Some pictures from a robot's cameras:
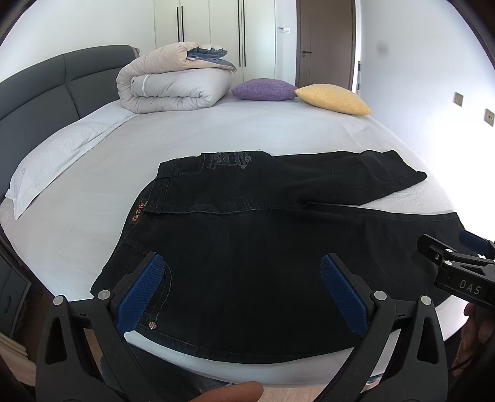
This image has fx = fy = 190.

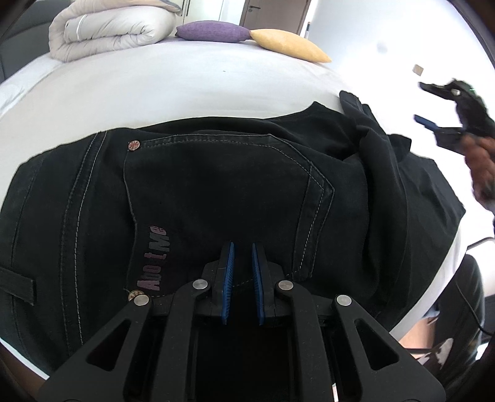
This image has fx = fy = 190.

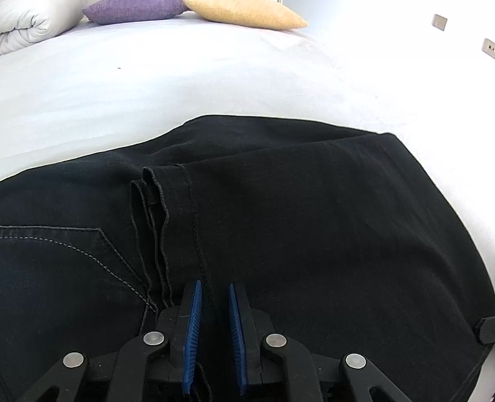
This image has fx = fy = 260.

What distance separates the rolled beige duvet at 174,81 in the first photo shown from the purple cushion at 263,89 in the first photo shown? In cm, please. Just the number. 58.1
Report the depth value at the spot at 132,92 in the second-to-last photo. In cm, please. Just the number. 29.0
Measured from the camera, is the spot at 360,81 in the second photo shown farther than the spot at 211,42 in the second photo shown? yes
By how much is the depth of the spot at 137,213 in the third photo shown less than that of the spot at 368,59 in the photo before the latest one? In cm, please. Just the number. 108.0
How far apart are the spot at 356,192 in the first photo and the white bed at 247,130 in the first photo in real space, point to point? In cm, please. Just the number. 48.4
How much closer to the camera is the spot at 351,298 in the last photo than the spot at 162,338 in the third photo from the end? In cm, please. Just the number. 4.9
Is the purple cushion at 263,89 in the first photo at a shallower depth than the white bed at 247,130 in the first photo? no
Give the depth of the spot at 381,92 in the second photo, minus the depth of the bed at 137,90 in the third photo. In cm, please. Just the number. 89.8
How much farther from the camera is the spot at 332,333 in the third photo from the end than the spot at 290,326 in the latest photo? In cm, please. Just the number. 6.2
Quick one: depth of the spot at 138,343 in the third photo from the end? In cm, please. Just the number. 18.8
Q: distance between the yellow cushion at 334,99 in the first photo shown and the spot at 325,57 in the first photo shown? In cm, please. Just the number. 249.4
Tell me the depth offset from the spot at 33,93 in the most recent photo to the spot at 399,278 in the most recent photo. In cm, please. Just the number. -11.8
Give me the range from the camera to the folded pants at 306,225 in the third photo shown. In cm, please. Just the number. 15.8
